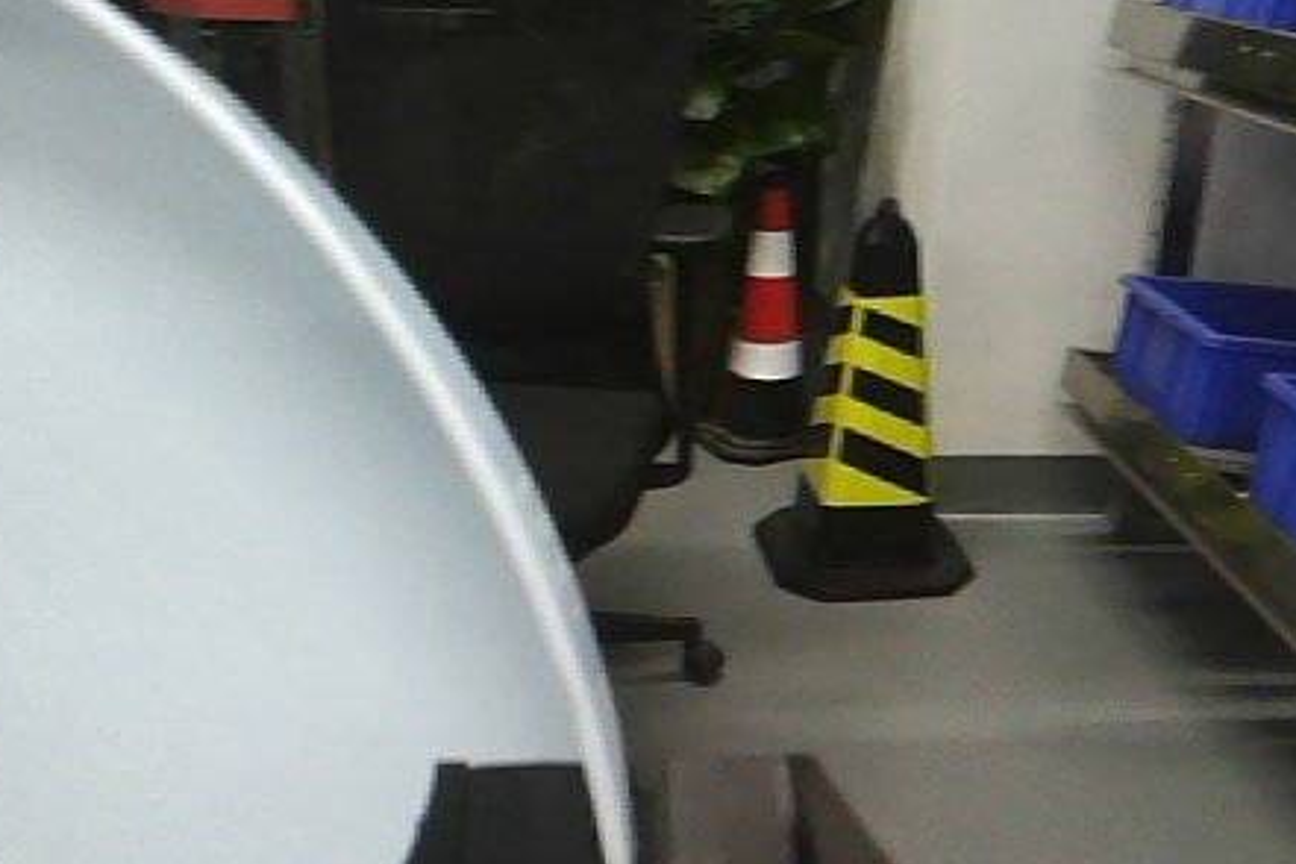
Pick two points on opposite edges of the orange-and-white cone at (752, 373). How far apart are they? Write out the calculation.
Physical span ~ 43.1 cm
Edge pixels: (752, 236), (752, 462)
Span in the image = 462 - 236 = 226 px
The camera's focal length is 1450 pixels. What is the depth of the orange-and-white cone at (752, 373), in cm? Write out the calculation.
Distance = focal length * physical span / span in the image = 1450 * 43.1 / 226 = 276.5 cm
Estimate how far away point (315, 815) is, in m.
0.149
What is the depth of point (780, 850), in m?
0.098
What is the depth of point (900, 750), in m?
1.920
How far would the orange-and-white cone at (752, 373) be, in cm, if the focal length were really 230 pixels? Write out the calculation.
Distance = focal length * physical span / span in the image = 230 * 43.1 / 226 = 43.9 cm
